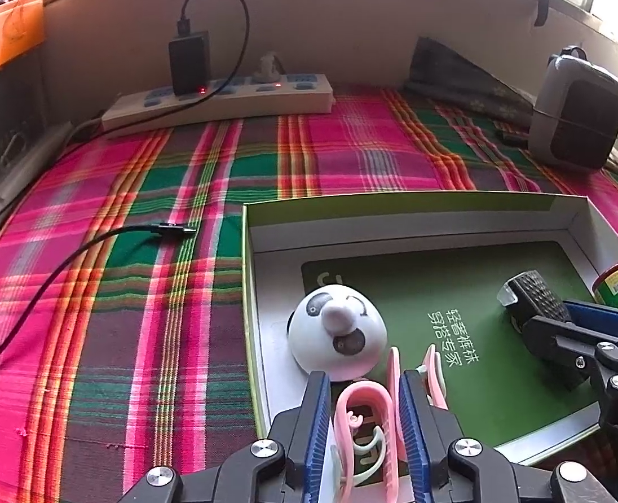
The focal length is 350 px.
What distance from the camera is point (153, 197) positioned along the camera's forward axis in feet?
0.80

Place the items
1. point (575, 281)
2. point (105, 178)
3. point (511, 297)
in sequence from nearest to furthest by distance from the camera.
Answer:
point (511, 297)
point (575, 281)
point (105, 178)

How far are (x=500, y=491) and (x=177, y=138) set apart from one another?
1.174 ft

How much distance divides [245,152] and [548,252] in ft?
0.83

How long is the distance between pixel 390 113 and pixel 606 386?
14.12 inches

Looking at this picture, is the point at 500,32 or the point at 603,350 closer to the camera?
the point at 603,350

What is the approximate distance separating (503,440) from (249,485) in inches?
4.71

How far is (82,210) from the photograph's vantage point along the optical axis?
23.8cm

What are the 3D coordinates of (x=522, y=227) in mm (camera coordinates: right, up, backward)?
(147, 21, -210)

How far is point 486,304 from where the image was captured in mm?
174

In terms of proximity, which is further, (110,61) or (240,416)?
(110,61)

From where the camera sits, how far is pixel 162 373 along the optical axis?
14.7 centimetres

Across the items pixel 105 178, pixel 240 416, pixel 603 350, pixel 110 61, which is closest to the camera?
pixel 603 350

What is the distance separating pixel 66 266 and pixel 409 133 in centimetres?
32.5

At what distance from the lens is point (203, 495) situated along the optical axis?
0.200 feet

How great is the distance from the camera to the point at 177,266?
194 mm

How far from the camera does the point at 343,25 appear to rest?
0.38m

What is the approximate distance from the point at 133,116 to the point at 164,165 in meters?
0.10

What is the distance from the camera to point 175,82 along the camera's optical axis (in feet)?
1.08

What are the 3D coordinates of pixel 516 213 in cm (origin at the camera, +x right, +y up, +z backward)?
(13.7, 2.9, -20.3)

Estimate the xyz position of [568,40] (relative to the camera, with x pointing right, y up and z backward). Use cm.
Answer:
(38.5, 35.7, -36.3)

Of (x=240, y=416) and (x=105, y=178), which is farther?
(x=105, y=178)

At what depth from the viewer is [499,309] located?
0.562 feet
